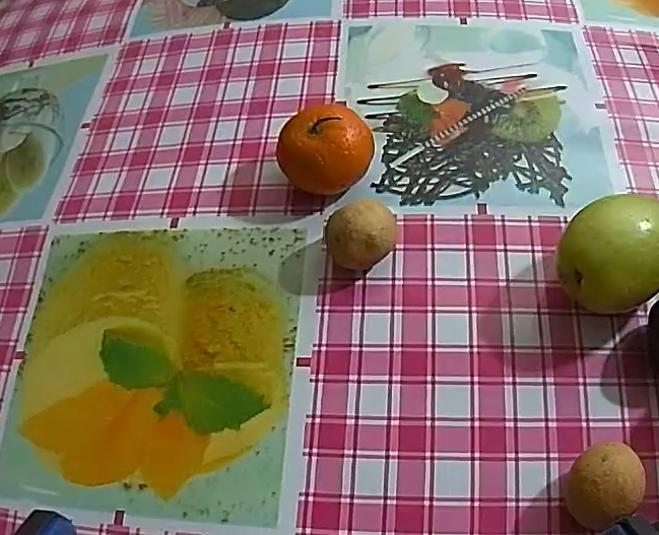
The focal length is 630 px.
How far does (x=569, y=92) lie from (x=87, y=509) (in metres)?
0.264

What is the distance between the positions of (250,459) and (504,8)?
253mm

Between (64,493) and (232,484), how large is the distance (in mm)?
64

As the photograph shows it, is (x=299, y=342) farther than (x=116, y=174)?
No

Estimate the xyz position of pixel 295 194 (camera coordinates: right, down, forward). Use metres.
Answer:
(-0.014, -0.030, 0.252)

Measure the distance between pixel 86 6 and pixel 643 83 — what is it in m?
0.321

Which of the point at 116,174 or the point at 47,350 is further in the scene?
the point at 116,174

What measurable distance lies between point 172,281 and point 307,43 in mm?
144

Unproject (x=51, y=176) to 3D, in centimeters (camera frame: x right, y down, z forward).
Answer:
(-13.4, -4.7, 27.9)

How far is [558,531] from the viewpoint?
0.567 feet

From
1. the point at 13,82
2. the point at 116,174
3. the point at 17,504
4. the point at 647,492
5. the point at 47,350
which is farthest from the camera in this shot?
the point at 13,82

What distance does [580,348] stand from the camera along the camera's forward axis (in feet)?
0.669

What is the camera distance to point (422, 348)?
0.693ft

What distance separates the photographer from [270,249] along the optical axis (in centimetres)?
24.0

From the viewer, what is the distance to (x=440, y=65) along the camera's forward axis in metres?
0.284

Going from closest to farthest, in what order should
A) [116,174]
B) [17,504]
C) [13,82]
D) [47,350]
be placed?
[17,504], [47,350], [116,174], [13,82]

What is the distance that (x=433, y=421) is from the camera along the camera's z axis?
19.7cm

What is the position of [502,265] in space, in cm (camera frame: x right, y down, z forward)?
(6.4, -0.1, 22.5)

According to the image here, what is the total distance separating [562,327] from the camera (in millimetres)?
209

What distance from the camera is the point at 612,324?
8.14 inches

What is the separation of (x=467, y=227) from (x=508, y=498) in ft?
0.337

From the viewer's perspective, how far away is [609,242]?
18.5cm

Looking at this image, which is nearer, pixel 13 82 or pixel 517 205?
pixel 517 205
